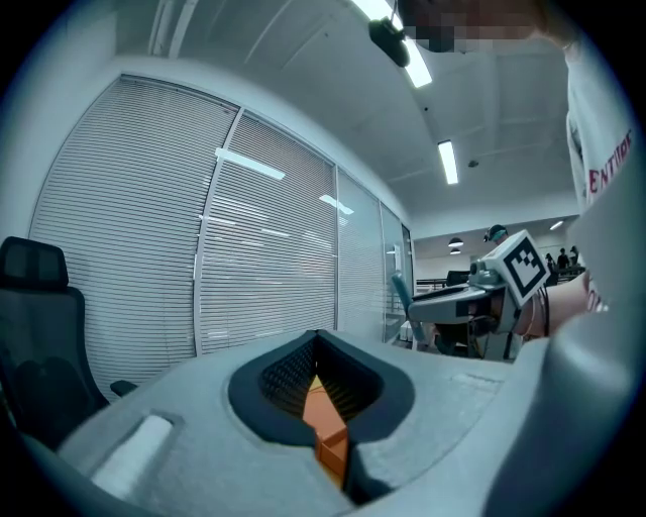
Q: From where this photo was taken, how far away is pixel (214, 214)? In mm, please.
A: around 750 millimetres
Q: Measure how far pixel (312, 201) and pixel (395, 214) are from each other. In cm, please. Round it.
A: around 230 centimetres
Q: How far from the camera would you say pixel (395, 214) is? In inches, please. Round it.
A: around 115 inches
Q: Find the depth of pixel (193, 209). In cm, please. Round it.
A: around 68 centimetres
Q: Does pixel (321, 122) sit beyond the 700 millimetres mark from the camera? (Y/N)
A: Y
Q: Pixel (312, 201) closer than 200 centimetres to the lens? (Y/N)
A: Y
